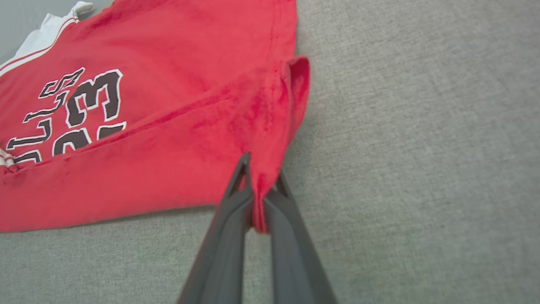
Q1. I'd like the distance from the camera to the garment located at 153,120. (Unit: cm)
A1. Roughly 15.0 centimeters.

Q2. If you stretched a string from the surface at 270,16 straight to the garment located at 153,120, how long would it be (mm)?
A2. Around 112 millimeters.

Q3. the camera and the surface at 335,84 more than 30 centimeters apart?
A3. No

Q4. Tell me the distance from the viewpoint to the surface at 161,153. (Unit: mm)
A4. The surface at 161,153 sits about 153 millimeters away.

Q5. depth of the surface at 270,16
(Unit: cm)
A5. 17.4 centimeters, roughly.

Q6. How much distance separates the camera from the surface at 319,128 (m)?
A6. Estimated at 0.137 meters.

